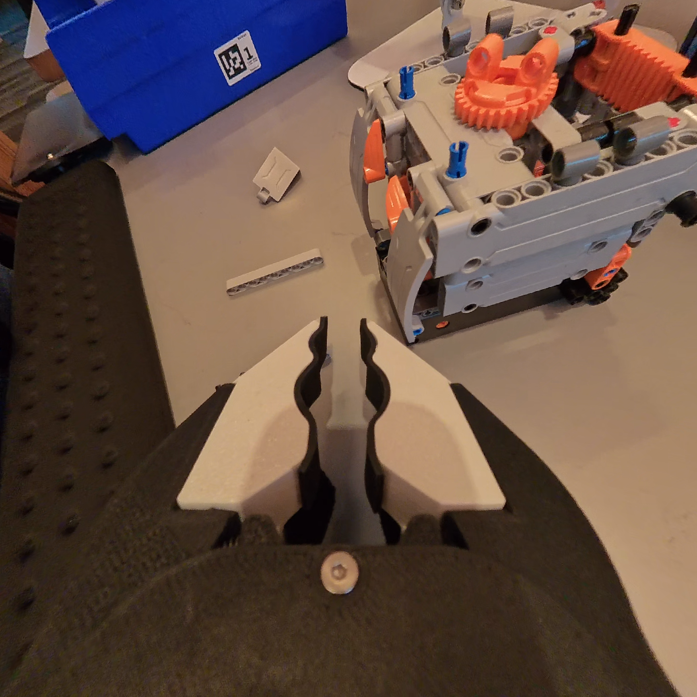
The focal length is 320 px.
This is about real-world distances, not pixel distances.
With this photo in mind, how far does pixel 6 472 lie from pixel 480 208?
10.46 inches

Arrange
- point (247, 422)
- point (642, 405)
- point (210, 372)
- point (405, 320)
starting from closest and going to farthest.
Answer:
1. point (247, 422)
2. point (405, 320)
3. point (642, 405)
4. point (210, 372)

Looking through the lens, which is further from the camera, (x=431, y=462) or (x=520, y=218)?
(x=520, y=218)

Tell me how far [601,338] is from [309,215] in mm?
203

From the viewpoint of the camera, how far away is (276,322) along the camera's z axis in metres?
0.209

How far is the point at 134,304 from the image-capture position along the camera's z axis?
0.229 meters

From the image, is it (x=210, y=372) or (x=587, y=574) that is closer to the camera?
(x=587, y=574)

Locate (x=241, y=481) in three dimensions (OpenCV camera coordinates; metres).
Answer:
(-0.023, 0.028, 0.066)

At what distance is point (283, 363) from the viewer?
102 millimetres

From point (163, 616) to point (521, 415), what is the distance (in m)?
0.155

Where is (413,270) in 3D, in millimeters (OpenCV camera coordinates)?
(21, -26, 105)

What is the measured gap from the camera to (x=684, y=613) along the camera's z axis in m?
0.114

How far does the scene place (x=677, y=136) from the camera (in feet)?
0.287

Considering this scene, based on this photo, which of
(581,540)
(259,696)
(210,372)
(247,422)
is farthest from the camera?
(210,372)

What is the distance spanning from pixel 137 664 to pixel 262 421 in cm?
4.7

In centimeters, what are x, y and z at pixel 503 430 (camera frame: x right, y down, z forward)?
(3.8, 2.0, 8.0)

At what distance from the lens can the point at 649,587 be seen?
0.119 meters

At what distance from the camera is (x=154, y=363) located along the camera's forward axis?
8.18 inches

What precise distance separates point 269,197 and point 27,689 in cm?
28.1

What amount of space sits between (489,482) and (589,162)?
0.082 m

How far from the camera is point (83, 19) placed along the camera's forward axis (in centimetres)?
24.9

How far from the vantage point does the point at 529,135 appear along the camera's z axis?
10.5cm
